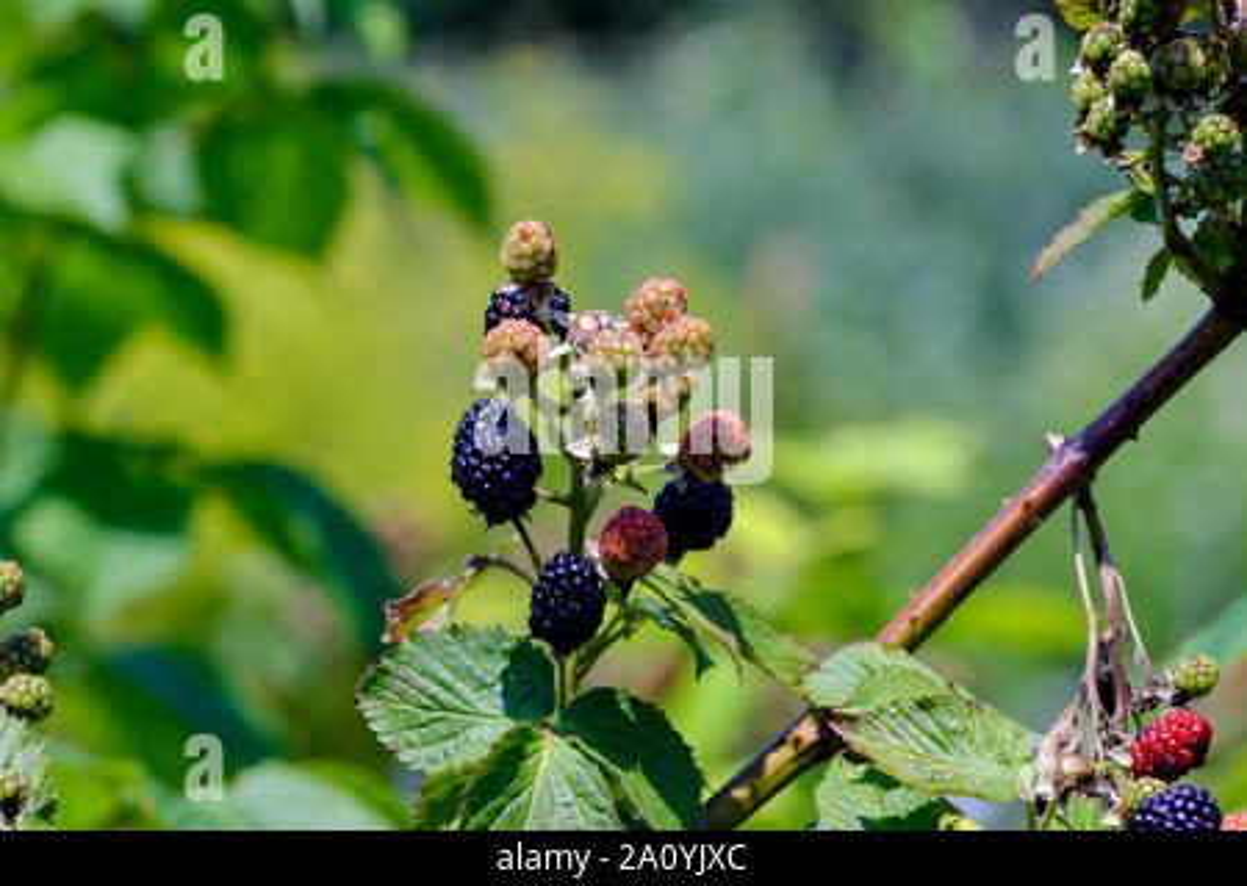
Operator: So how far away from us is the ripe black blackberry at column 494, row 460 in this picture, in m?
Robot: About 0.410m from the camera.
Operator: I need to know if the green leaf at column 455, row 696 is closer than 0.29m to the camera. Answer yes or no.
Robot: No
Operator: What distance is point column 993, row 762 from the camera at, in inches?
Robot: 16.6in.
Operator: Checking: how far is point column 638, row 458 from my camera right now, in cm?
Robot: I'd say 39.9cm.
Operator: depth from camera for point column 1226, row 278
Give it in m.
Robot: Around 0.418m.
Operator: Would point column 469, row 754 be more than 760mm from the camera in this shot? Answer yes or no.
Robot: No
